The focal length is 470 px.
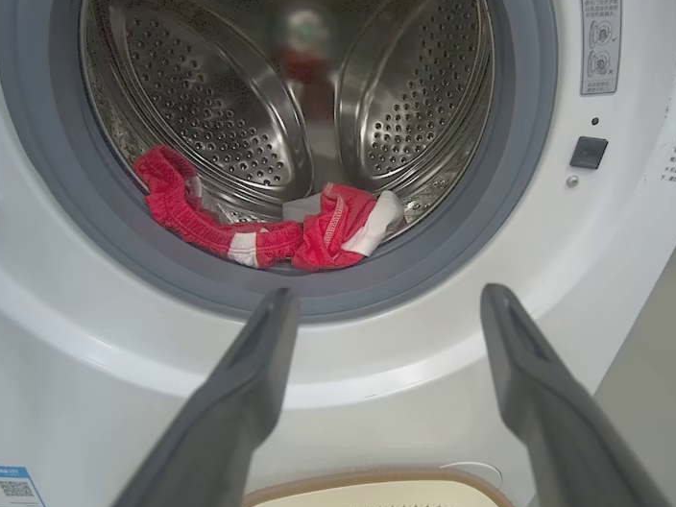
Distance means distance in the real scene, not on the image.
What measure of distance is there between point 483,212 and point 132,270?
0.25 m

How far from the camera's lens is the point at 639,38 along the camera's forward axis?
0.26m

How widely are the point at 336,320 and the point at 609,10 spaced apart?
11.44 inches

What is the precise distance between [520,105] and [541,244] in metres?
0.12

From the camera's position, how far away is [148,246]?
34.1 centimetres

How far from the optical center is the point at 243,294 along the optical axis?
1.207 ft

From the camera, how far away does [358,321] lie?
389 millimetres

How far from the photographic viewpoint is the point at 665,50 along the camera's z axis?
25.7 centimetres

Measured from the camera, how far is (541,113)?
11.43 inches

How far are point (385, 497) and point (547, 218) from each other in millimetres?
314

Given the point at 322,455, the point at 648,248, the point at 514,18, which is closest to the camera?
the point at 514,18

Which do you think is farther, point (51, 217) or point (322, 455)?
point (322, 455)

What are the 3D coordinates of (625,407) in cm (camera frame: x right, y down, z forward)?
(45.5, 24.7, 70.8)

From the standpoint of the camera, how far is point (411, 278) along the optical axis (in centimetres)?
36.4

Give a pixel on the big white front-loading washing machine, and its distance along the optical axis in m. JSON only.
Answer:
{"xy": [62, 388], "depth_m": 0.384}

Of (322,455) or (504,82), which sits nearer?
(504,82)

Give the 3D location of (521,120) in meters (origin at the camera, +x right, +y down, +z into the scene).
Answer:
(0.121, -0.087, 0.293)

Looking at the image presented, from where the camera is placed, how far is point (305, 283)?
38.5 cm
